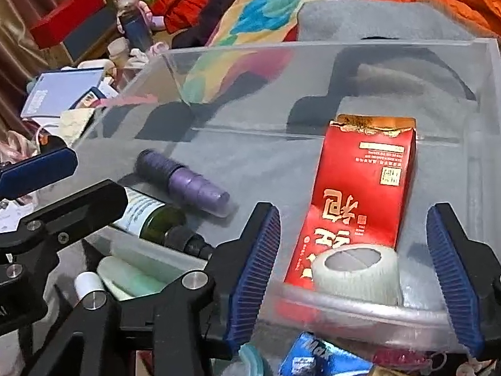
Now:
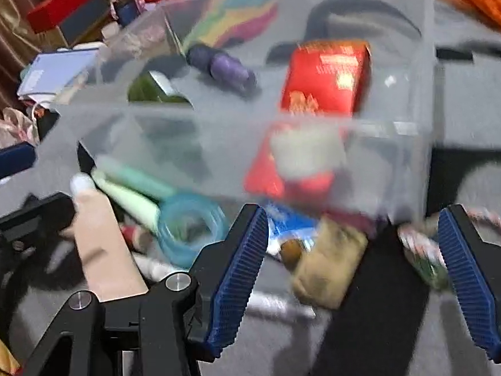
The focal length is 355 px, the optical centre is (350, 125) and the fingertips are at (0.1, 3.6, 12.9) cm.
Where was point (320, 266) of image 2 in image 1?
out of view
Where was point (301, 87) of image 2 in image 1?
[337, 182]
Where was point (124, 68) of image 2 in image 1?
[128, 118]
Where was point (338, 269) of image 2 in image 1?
out of view
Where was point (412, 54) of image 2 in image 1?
[463, 125]
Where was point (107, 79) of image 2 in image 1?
[109, 132]
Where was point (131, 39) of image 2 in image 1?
[135, 90]
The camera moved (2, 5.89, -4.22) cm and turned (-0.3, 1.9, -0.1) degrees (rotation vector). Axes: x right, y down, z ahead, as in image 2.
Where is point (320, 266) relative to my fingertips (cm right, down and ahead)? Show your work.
Match in image 1: out of view, so can't triangulate
Depth ≈ 15.6 cm
Right of the camera ≈ -1.4 cm
Down from the camera ≈ 6.6 cm
Offset = (right, down, depth) - fingertips = (-1.4, 6.6, 15.6) - (0.1, 3.6, 12.9) = (-1.5, 3.0, 2.7) cm
Is that point where the fingertips would close? no
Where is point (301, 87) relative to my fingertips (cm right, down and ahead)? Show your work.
Match in image 1: (337, 182)
Lens distortion: small
Without the rotation = (337, 182) rotated by (0.3, -1.9, 0.1) degrees = (325, 180)
Disparity in y = 180 - 87 = 93 px
Pixels from centre = 180 - 125 = 55 px
Depth = (focal length * move down - pixels from centre * move ahead) / disparity = (355 * 5.89 - 55 * (-4.22)) / 93 = (2090.95 - (-232.1)) / 93 = 2323.05 / 93 = 25.0 cm
Right of the camera = (x - centre x) * depth / focal length = (301 - 350) * 25.0 / 355 = -3.5 cm
Down from the camera = (y - centre y) * depth / focal length = (87 - 125) * 25.0 / 355 = -2.7 cm
Offset = (right, down, depth) - fingertips = (-3.5, -2.7, 25.0) - (0.1, 3.6, 12.9) = (-3.6, -6.3, 12.1) cm
Is that point where the fingertips would close? no
